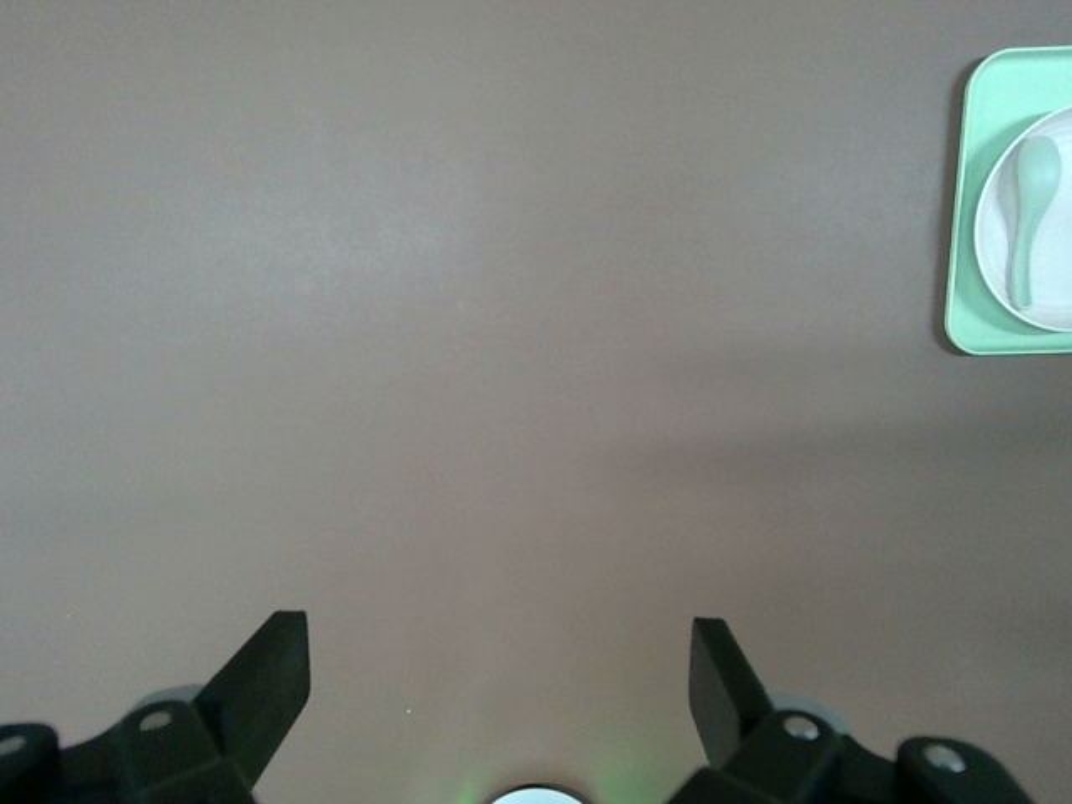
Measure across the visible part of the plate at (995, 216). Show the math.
Actual span ≈ 16.5 cm
Edges: (1023, 133), (1023, 319)
Span in the image = 319 - 133 = 186 px
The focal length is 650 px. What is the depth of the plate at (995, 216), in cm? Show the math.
Depth = focal length × actual span / span in the image = 650 × 16.5 / 186 = 57.7 cm
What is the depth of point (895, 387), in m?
0.622
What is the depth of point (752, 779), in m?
0.088
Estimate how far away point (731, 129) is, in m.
0.585
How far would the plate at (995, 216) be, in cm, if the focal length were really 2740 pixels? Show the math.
Depth = focal length × actual span / span in the image = 2740 × 16.5 / 186 = 243.1 cm
